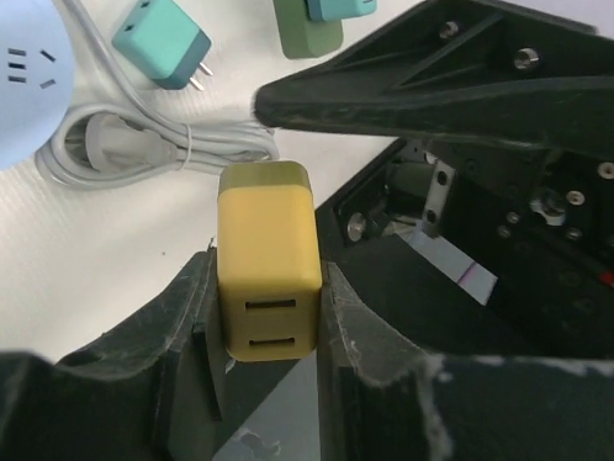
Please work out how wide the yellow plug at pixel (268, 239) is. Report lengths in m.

about 0.025 metres

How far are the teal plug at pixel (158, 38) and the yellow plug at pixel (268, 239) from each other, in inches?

about 8.2 inches

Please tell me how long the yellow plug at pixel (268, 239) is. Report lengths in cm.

about 5.4 centimetres

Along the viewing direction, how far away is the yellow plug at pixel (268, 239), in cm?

about 12.2 centimetres

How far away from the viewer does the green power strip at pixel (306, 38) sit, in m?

about 0.370 metres

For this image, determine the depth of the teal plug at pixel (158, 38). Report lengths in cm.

about 28.2 centimetres

